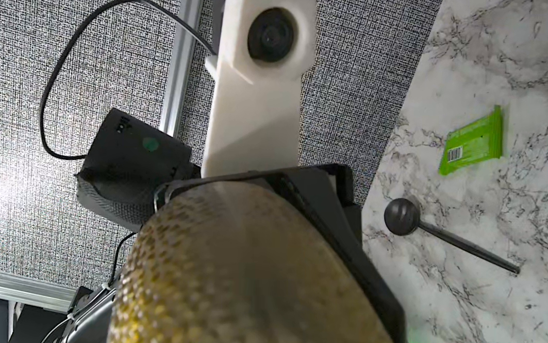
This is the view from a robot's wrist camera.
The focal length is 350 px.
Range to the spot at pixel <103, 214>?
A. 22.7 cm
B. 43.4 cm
A.
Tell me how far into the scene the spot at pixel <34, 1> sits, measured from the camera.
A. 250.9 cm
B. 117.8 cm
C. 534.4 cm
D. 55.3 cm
D.
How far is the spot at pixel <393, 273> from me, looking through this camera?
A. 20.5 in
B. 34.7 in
A.
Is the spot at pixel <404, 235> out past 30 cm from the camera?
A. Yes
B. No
A.
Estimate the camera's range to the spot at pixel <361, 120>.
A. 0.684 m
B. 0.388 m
A.
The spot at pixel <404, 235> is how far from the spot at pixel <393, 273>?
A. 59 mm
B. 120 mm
A.
